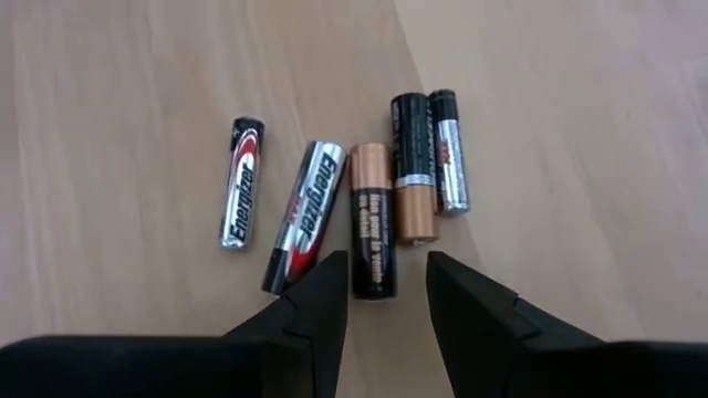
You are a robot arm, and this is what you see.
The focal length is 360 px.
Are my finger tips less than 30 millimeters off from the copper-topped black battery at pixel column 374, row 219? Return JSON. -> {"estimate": true}
